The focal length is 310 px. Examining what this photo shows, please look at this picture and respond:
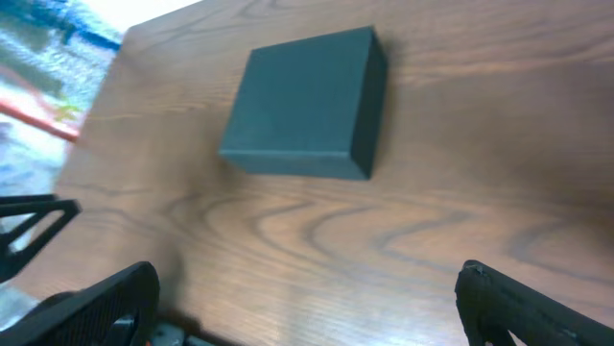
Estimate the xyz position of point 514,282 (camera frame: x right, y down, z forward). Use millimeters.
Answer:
(51, 27, 75)

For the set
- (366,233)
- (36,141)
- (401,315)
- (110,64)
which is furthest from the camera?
(110,64)

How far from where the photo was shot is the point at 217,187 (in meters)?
0.54

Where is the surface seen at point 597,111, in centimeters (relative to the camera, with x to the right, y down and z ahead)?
(30.1, -6.1, 31.7)

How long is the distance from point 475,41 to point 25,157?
1.07m

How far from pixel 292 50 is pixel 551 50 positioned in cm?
32.0

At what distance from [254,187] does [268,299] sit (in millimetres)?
169

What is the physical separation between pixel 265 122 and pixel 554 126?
33.4 centimetres

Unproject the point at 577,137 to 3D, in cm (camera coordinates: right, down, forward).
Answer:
(28.1, -3.4, 31.7)

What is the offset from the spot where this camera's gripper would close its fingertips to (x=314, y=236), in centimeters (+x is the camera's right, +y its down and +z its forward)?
(1.4, 5.2, 32.1)

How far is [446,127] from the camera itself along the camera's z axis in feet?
1.26

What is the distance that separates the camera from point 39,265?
716 millimetres

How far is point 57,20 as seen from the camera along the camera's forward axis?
86.7 cm

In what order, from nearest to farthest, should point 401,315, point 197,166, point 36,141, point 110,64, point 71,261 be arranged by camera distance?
1. point 401,315
2. point 197,166
3. point 71,261
4. point 36,141
5. point 110,64

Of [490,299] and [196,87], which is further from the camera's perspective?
[196,87]

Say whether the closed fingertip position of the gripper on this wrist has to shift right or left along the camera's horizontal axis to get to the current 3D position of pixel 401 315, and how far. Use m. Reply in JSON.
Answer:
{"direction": "right", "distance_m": 0.105}

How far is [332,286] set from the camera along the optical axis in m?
0.38

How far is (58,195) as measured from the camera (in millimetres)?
804

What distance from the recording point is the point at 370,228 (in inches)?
15.15

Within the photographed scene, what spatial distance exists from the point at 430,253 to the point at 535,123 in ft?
0.60

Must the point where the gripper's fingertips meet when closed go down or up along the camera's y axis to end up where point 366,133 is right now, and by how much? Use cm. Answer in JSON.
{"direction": "up", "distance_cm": 8.2}

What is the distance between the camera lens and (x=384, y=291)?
1.149 ft

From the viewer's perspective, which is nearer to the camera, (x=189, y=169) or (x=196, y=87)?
(x=189, y=169)

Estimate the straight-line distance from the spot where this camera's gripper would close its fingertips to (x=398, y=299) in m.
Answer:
0.29

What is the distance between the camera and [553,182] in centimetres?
31.3

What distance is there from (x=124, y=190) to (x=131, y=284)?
67.4cm

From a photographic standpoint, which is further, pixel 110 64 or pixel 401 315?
pixel 110 64
